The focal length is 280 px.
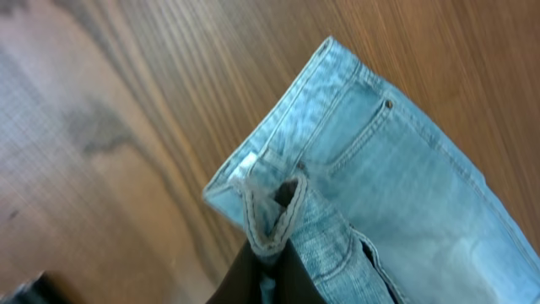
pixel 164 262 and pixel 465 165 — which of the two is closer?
pixel 164 262

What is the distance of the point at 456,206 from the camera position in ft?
1.12

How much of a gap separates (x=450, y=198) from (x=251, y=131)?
10.31 inches

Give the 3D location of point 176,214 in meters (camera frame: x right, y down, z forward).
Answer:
(-0.089, 0.058, 0.260)

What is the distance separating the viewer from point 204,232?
270 mm

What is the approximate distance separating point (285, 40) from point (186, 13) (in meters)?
0.09

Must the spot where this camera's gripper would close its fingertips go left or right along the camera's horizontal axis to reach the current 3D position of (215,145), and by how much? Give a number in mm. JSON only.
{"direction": "left", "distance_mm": 51}

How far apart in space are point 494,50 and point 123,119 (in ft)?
1.38

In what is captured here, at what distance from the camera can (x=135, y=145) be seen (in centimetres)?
24.3

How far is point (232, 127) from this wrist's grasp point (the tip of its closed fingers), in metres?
0.18

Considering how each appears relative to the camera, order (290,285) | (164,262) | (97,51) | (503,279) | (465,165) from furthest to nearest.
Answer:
1. (503,279)
2. (465,165)
3. (164,262)
4. (97,51)
5. (290,285)

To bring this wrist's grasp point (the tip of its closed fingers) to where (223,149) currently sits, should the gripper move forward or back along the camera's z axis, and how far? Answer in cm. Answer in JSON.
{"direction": "forward", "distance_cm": 16.7}

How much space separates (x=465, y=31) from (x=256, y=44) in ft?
0.82

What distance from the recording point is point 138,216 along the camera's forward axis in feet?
0.83

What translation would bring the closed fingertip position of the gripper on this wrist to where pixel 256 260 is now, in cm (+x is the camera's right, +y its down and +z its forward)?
(-0.3, -0.4, -2.0)

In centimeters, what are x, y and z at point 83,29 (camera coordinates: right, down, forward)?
(-15.2, -10.0, 22.0)

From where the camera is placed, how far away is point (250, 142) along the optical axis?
0.27 meters

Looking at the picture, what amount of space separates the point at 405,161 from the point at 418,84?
8.9cm

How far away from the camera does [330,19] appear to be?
27.1 cm

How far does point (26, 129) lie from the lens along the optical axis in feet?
0.72

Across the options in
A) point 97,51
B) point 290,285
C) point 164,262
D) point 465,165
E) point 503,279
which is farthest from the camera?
point 503,279

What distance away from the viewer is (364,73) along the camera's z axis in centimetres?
28.4

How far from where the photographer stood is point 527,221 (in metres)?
0.39

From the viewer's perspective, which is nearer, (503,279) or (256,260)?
(256,260)

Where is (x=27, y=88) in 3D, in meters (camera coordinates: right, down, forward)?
(-0.195, -0.052, 0.217)

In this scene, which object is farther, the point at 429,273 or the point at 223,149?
the point at 429,273
